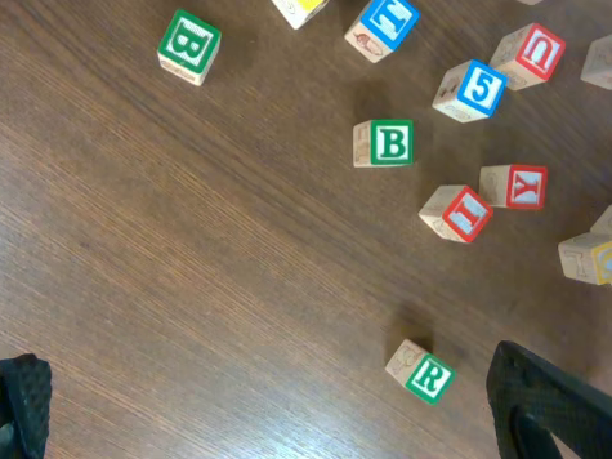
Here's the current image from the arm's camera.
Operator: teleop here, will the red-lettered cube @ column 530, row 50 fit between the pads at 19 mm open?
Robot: No.
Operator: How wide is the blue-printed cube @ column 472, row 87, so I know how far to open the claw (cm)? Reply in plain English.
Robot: The real-world width of the blue-printed cube @ column 472, row 87 is close to 4.2 cm.
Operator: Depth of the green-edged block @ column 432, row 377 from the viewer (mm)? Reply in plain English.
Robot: The green-edged block @ column 432, row 377 is at a depth of 299 mm.
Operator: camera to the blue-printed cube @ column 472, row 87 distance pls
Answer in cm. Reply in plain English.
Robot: The range from the camera to the blue-printed cube @ column 472, row 87 is 28.3 cm.
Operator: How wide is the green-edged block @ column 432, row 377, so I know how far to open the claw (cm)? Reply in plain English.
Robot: Measured across, the green-edged block @ column 432, row 377 comes to 2.8 cm.
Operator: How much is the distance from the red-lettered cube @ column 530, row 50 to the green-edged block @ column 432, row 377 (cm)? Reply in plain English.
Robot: A string stretched from the red-lettered cube @ column 530, row 50 to the green-edged block @ column 432, row 377 would measure 23.9 cm.
